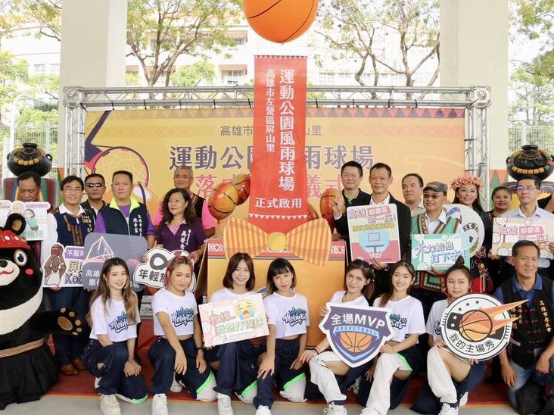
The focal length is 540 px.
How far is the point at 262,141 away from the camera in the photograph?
157 inches

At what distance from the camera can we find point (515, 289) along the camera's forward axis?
3.39m

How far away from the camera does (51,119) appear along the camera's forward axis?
17.7 metres

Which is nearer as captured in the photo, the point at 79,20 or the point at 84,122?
the point at 84,122

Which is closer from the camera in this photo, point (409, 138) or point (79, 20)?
point (409, 138)

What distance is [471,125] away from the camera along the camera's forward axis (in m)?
6.54

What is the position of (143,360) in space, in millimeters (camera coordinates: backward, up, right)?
(-4298, -1207, -1058)

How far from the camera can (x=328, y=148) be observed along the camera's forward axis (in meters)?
6.90

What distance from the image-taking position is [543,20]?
12.9m

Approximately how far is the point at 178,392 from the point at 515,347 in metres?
2.15

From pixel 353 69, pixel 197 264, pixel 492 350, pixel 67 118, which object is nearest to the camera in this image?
pixel 492 350

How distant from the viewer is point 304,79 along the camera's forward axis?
4.00 m

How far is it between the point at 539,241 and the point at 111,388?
9.58ft

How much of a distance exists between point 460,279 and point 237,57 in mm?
22492

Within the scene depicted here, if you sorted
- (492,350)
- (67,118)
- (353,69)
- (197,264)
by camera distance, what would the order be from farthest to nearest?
(353,69) > (67,118) > (197,264) > (492,350)

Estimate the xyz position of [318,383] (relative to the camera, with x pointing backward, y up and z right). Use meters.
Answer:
(-3.25, -1.05, 0.25)

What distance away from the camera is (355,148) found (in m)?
6.87

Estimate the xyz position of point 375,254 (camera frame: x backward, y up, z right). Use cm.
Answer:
(-373, -32, 68)

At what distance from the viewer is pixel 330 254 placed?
3762 millimetres

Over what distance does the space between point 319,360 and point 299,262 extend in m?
0.74

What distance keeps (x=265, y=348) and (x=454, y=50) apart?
7102mm

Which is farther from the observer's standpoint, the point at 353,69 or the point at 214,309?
the point at 353,69

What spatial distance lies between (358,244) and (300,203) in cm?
53
